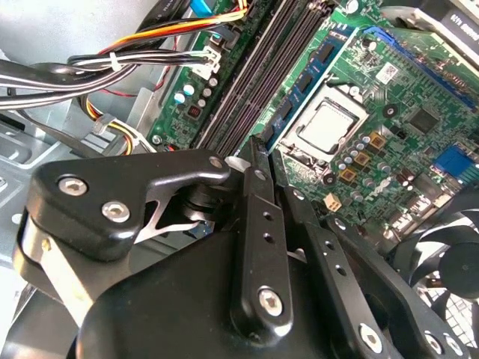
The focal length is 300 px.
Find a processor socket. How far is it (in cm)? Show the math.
Location: (329, 123)
Opposite edges: (305, 154), (349, 95)
Size in pixels = √((349 − 305)² + (154 − 95)²) = 74 px
True size ≈ 5.6 cm
Distance from the camera = focal length × true size / size in pixels = 300 × 5.6 / 74 = 22.7 cm
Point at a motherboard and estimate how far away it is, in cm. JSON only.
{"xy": [404, 98], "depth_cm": 22.8}
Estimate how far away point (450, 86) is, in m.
0.211
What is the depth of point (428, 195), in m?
0.264
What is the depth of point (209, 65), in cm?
19.2
